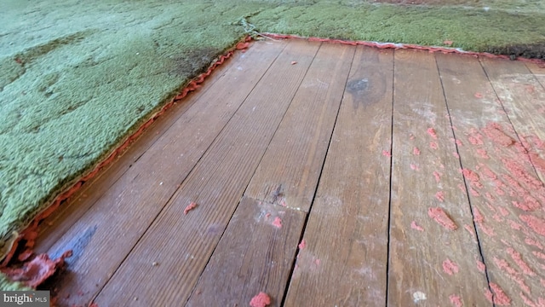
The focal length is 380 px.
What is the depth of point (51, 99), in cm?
115.1
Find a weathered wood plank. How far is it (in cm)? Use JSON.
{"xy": [303, 134], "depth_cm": 101.4}
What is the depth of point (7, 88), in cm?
122.9
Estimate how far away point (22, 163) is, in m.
0.896
